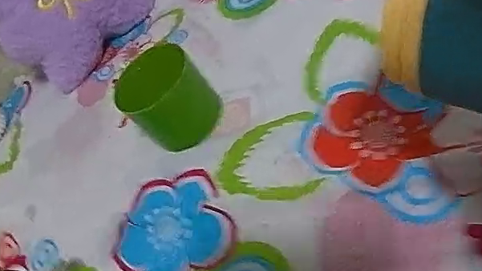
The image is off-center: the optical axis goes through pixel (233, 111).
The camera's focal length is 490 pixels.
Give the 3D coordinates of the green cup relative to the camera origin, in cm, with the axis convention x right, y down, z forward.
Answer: (-4.7, -2.4, 29.7)
